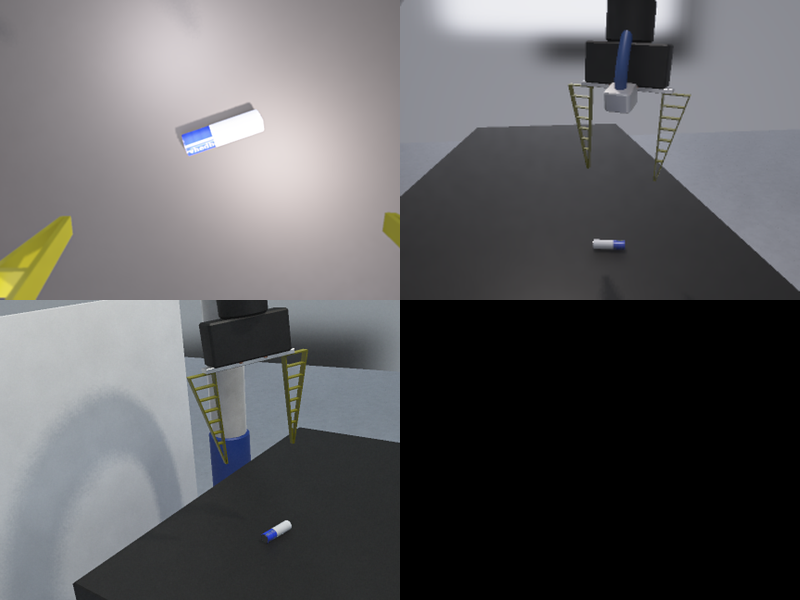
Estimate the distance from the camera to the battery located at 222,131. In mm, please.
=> 232
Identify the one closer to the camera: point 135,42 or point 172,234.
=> point 135,42
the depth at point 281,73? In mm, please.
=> 238
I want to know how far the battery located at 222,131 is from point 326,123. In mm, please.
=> 72
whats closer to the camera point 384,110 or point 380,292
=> point 384,110
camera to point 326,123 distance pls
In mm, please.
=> 252
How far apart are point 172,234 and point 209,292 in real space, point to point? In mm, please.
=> 58
